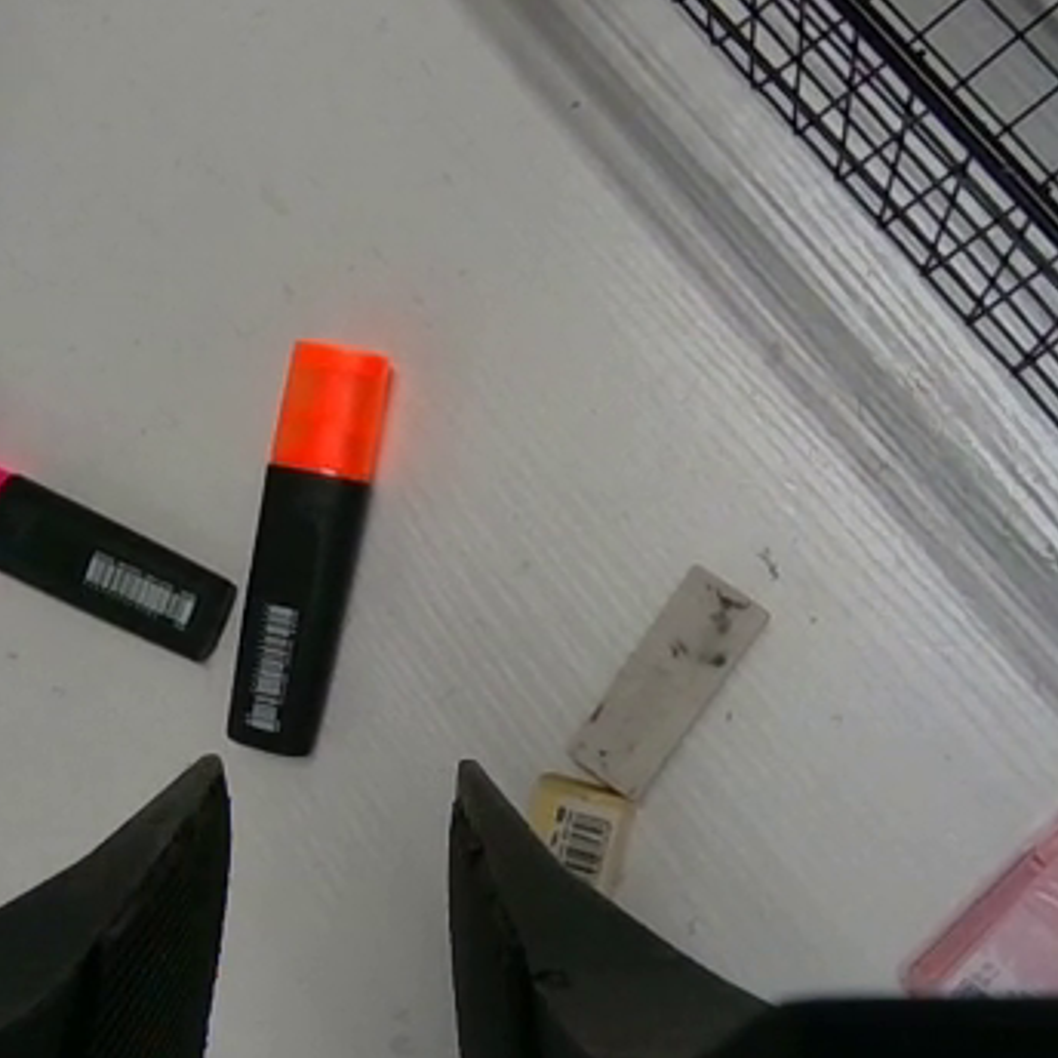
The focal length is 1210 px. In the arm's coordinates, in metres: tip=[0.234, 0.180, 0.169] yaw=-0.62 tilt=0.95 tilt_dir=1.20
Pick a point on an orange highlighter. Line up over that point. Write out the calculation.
Orange highlighter: at (315, 481)
Going straight down, the gripper lands at: (567, 730)
Error right in the image ≈ -0.061 m
Error up in the image ≈ 0.062 m
Image right, in the arm's axes = (cos(yaw), sin(yaw)) = (cos(-0.62), sin(-0.62)) = (0.814, -0.581)
Image up, in the arm's axes = (-sin(yaw), cos(yaw)) = (0.581, 0.814)
Move = error right × image right + error up × image up = -0.061 × (0.814, -0.581) + 0.062 × (0.581, 0.814) = (-0.014, 0.086) m
New position = tip + move = (0.234, 0.180) + (-0.014, 0.086) = (0.220, 0.266) m
Length of the move = √((-0.014)² + 0.086²) = 0.087 m
Lined up to begin with (within 0.02 m)? 0.087 ≥ 0.02, so no
